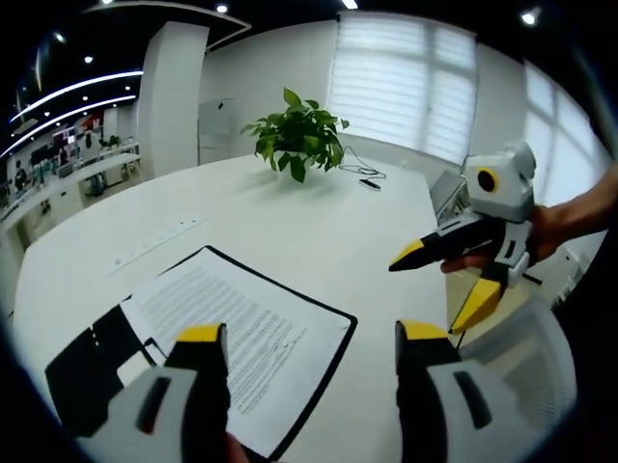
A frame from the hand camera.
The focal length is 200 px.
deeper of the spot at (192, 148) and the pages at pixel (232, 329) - the spot at (192, 148)
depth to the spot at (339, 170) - 1.12 m
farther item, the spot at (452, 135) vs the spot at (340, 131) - the spot at (340, 131)
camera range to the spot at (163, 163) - 2.04 m
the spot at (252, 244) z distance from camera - 0.41 m
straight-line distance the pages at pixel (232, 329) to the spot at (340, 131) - 2.38 m
